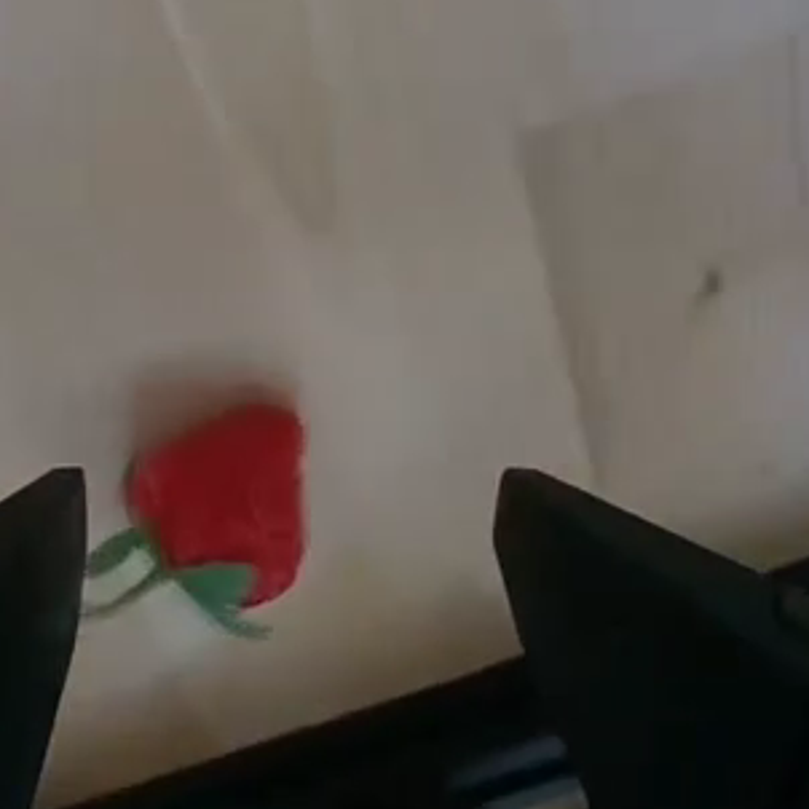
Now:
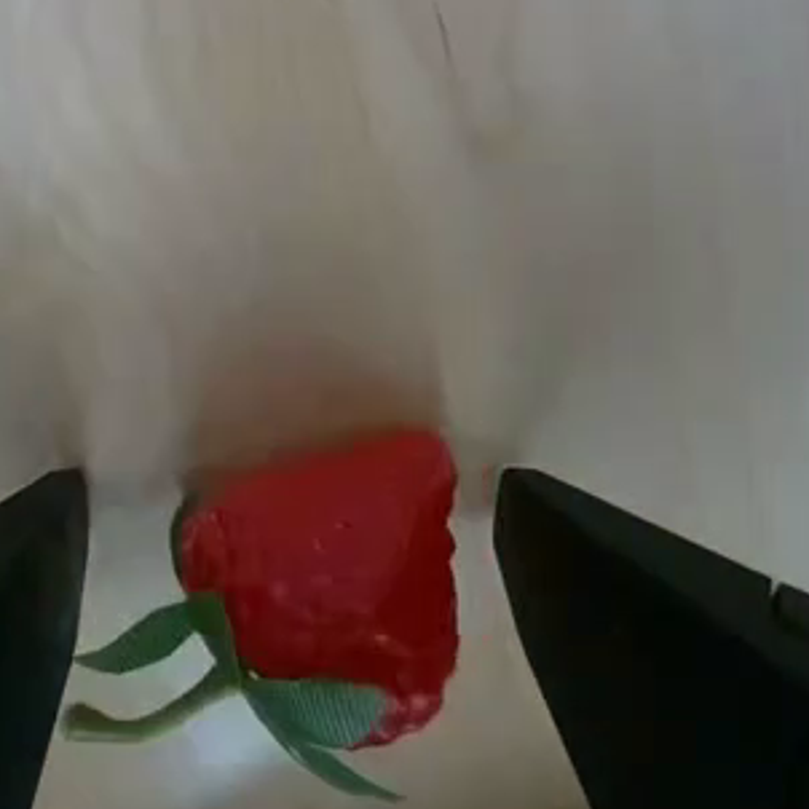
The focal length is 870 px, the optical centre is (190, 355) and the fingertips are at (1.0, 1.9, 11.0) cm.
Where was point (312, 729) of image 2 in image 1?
[215, 597]
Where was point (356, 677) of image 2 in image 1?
[235, 556]
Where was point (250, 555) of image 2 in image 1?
[171, 490]
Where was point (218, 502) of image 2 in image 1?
[152, 461]
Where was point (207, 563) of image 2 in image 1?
[147, 502]
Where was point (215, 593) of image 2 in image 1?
[152, 519]
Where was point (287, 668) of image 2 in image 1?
[198, 560]
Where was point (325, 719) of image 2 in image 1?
[223, 590]
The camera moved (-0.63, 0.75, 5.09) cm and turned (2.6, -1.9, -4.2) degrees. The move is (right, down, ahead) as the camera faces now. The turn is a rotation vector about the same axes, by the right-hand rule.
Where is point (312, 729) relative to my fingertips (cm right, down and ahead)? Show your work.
Match in image 1: (215, 597)
Lens distortion: small
With the camera's turn undone = (215, 597) rotated by (-2.6, 1.9, 4.2) degrees = (225, 643)
Shift in x = 225 − 312 = -87 px
Pixels from centre = 225 − 190 = 35 px
Depth = (focal length × move right − pixels from centre × move ahead) / shift = (870 × (-0.63) − 35 × 5.09) / (-87) = (-548.1 − 178.15) / (-87) = -726.25 / (-87) = 8.3 cm
Right of the camera = (x − centre x) × depth / focal length = (312 − 190) × 8.3 / 870 = 1.2 cm
Down from the camera = (y − centre y) × depth / focal length = (729 − 355) × 8.3 / 870 = 3.6 cm
Offset = (right, down, depth) − fingertips = (1.2, 3.6, 8.3) − (1.0, 1.9, 11.0) = (0.2, 1.7, -2.7) cm
Is that point where the fingertips would close? maybe
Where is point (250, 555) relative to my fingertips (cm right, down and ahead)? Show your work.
Match in image 1: (171, 490)
Lens distortion: small
With the camera's turn undone = (171, 490) rotated by (-2.6, 1.9, 4.2) degrees = (188, 530)
Shift in x = 188 − 250 = -62 px
Pixels from centre = 188 − 190 = -2 px
Depth = (focal length × move right − pixels from centre × move ahead) / shift = (870 × (-0.63) − (-2) × 5.09) / (-62) = (-548.1 − (-10.18)) / (-62) = -537.92 / (-62) = 8.7 cm
Right of the camera = (x − centre x) × depth / focal length = (250 − 190) × 8.7 / 870 = 0.6 cm
Down from the camera = (y − centre y) × depth / focal length = (555 − 355) × 8.7 / 870 = 2.0 cm
Offset = (right, down, depth) − fingertips = (0.6, 2.0, 8.7) − (1.0, 1.9, 11.0) = (-0.4, 0.1, -2.3) cm
Is that point where the fingertips would close? yes
